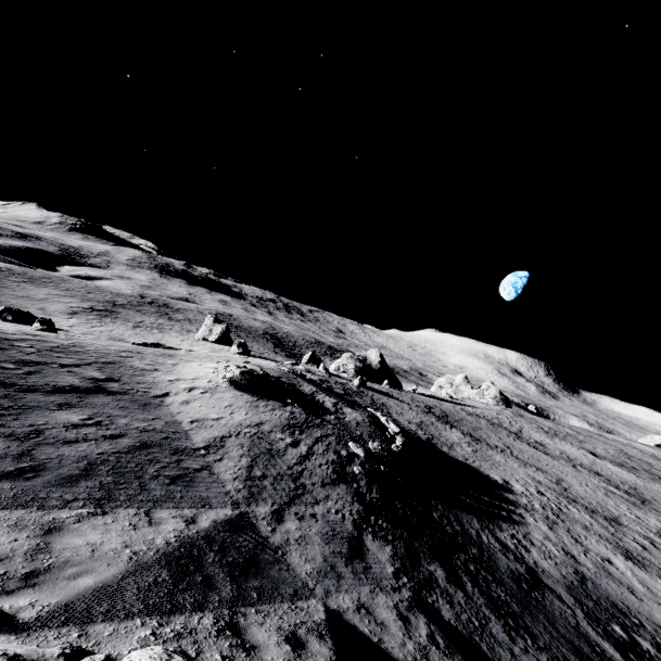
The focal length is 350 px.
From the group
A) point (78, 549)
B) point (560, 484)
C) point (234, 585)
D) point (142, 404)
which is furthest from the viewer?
point (560, 484)

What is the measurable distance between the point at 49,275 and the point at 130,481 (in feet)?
271

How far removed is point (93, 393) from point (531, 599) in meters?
19.0

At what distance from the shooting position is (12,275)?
199 ft

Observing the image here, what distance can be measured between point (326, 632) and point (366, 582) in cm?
379

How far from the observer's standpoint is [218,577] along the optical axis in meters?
6.98

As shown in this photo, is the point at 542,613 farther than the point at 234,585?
Yes

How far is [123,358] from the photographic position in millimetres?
21205

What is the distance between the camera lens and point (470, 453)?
108 ft

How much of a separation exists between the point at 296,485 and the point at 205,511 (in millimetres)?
4788

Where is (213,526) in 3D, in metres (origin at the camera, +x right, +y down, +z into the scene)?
(-3.04, 5.12, 8.88)

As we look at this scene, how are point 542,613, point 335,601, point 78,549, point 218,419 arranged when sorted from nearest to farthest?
point 78,549
point 335,601
point 542,613
point 218,419

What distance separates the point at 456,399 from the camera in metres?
77.0

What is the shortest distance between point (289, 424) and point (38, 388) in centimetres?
1097

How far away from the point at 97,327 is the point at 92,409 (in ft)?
140

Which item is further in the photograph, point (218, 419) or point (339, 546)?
point (218, 419)

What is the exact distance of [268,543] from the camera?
9.60 m

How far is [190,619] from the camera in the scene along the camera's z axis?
5.49 m

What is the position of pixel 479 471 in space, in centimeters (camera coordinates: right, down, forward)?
(1201, 1152, 2807)

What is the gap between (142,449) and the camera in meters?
11.4

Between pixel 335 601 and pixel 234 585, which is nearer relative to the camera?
pixel 234 585

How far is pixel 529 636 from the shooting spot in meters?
10.4

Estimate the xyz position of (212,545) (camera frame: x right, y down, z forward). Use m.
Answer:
(-2.77, 5.05, 8.01)
